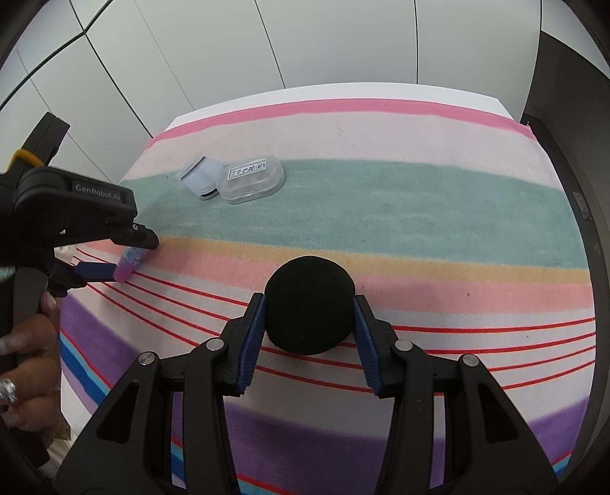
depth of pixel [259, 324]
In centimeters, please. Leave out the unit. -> 10.0
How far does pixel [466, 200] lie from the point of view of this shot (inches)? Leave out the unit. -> 5.7
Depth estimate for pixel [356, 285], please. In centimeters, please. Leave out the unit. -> 13.6
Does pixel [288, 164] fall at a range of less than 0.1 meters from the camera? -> no
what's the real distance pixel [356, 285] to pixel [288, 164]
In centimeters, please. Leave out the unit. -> 13.0
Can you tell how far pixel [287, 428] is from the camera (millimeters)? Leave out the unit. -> 103
